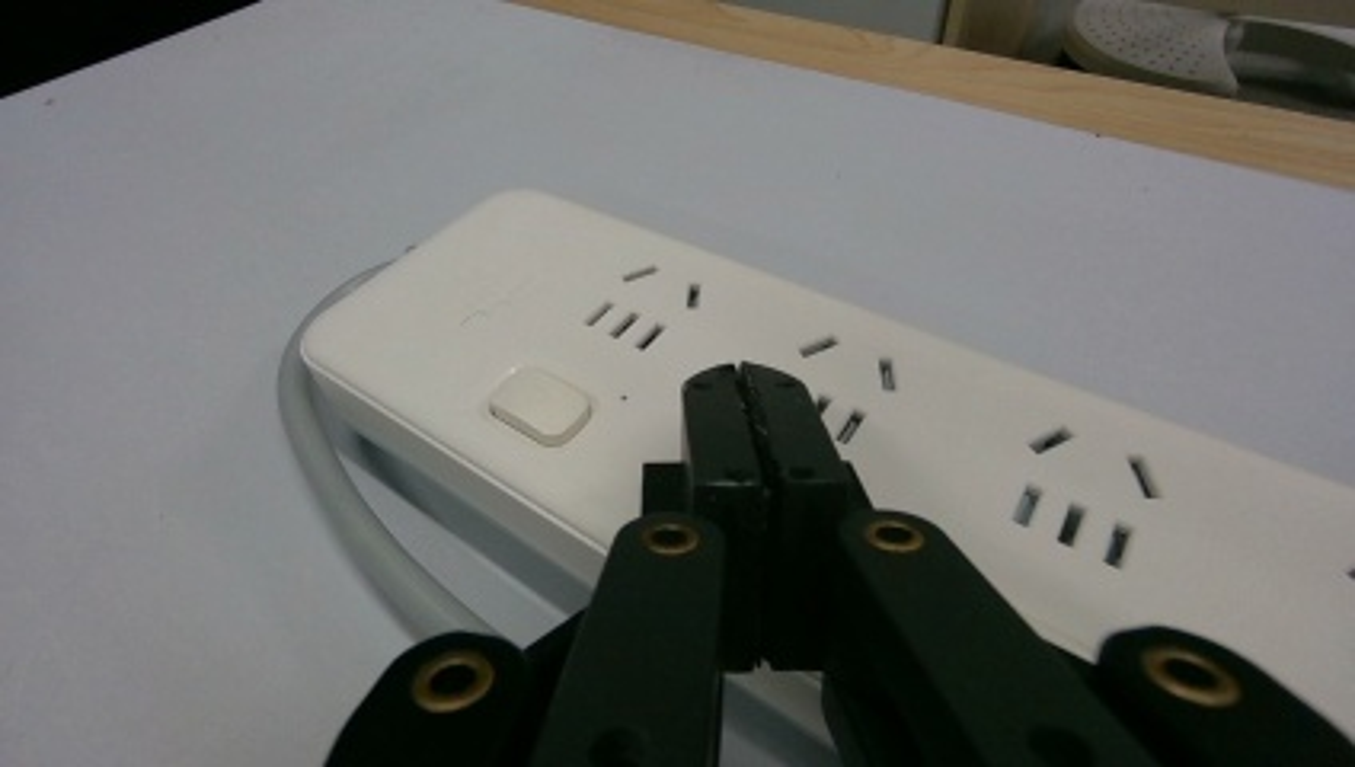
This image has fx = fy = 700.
1. Checking: how far is the square switch button seen at (538, 397) from my camera right now? Give it in cm. Round it.
12
